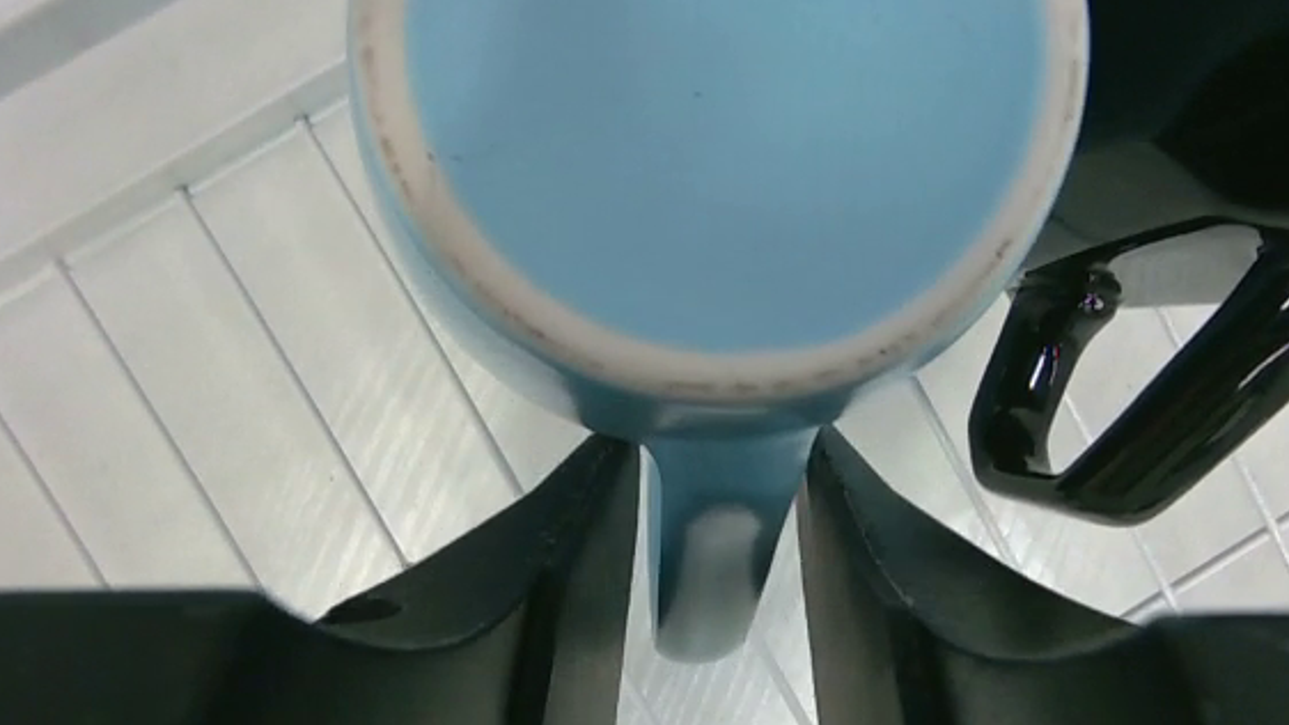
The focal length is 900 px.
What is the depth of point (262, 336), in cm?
21.2
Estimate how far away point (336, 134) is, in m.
0.211
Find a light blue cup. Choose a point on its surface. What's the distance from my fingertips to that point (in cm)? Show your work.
Where the fingertips would meet: at (714, 443), depth ≈ 14.9 cm
Light blue cup: at (721, 49), depth ≈ 6.8 cm
Ahead = object depth - fingertip depth = 6.8 - 14.9 = -8.1 cm
Right of the fingertips ≈ 0.0 cm
Down from the fingertips ≈ -4.0 cm
Total distance = sqrt(ahead^2 + right^2 + down^2) = sqrt((-8.1)^2 + 0.0^2 + (-4.0)^2) = 9.0 cm
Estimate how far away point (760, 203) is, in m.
0.067
